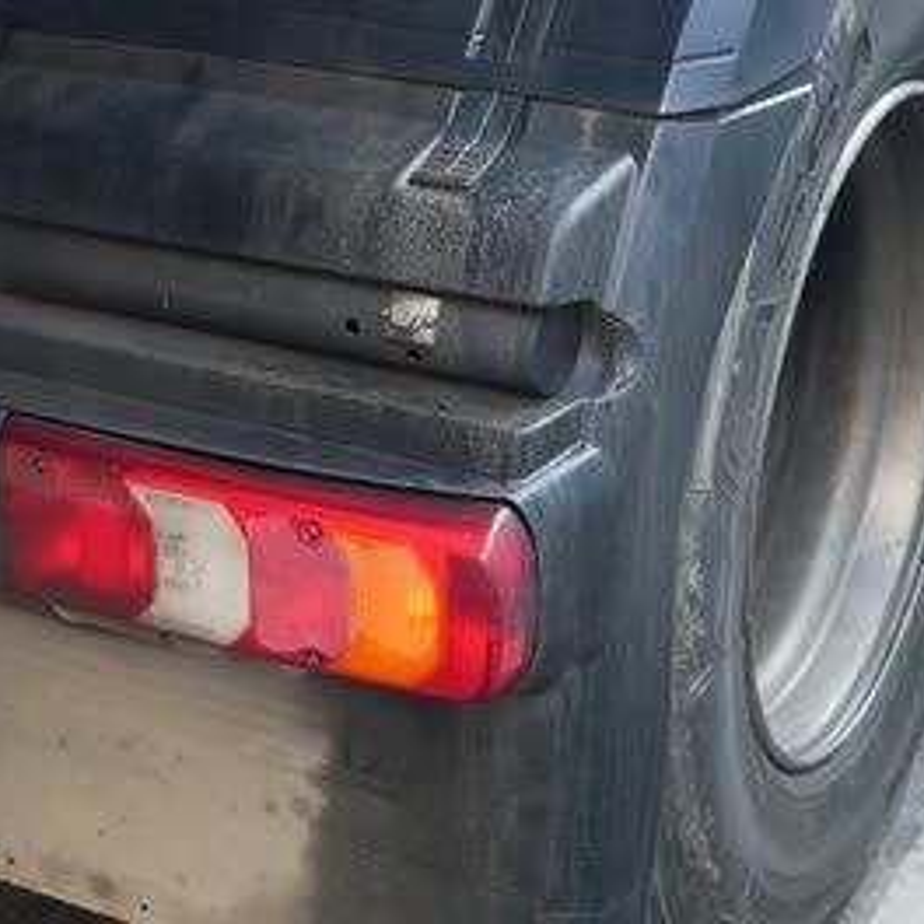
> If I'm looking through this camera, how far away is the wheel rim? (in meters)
3.02m
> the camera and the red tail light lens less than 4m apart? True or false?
true
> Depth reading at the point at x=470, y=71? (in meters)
2.23m
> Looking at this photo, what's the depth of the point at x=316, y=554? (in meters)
2.19m
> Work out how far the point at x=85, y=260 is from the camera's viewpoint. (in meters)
2.31m
